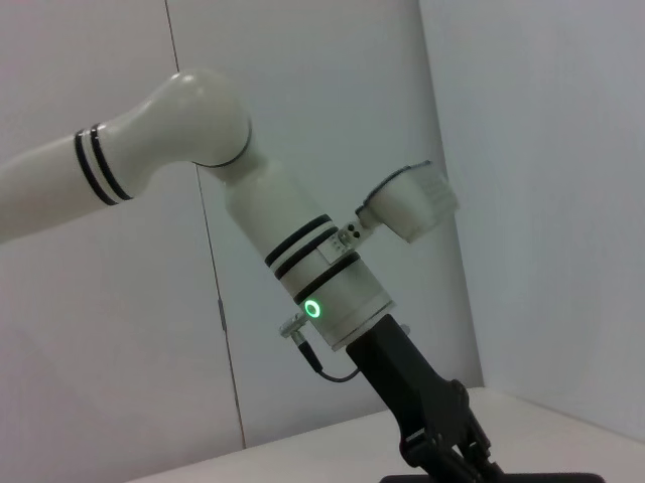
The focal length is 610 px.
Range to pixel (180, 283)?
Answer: Depth: 81 centimetres.
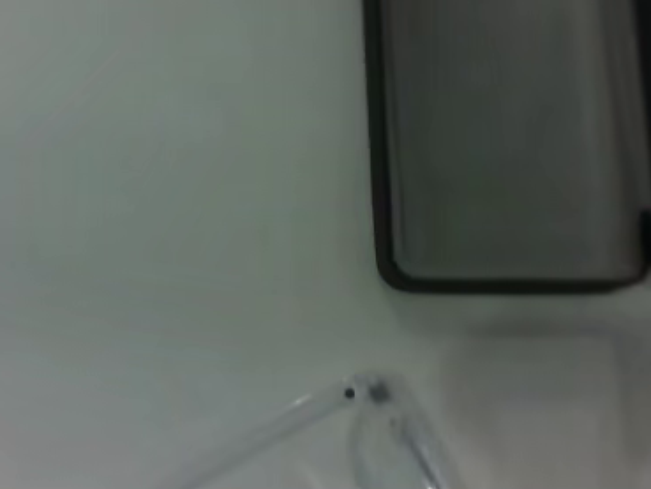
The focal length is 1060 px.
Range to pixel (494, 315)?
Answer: Depth: 29 centimetres.
